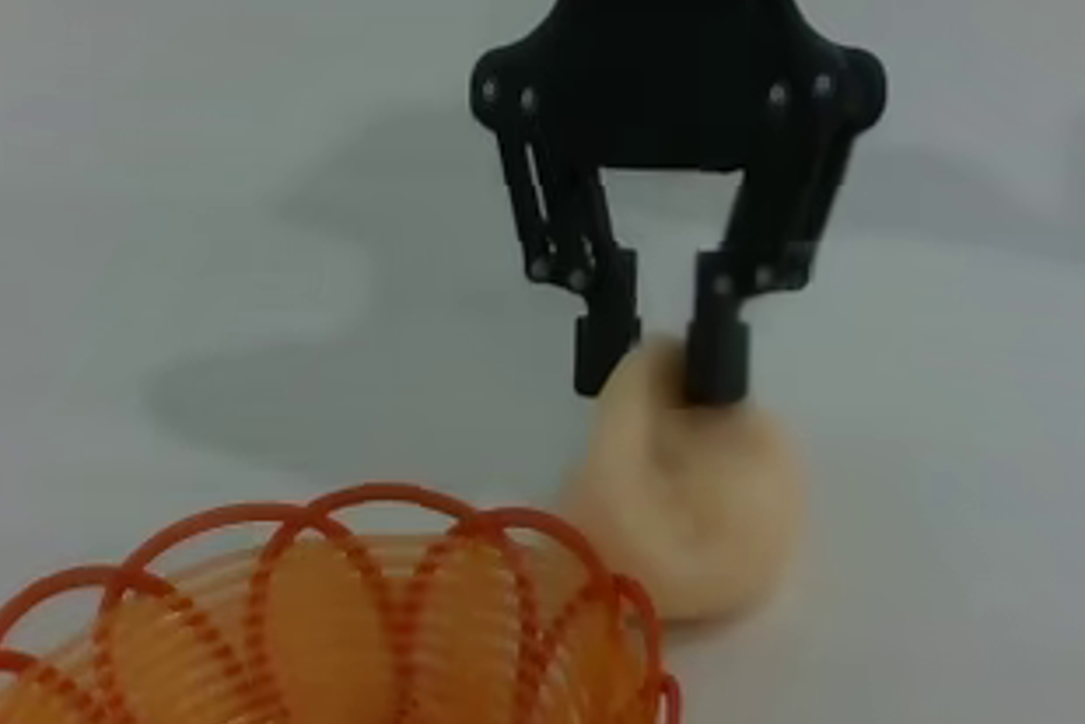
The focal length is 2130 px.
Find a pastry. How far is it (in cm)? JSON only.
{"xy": [698, 494], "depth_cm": 43.4}
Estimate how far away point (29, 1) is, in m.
0.823
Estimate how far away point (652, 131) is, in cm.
42.3
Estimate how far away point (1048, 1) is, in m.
0.759
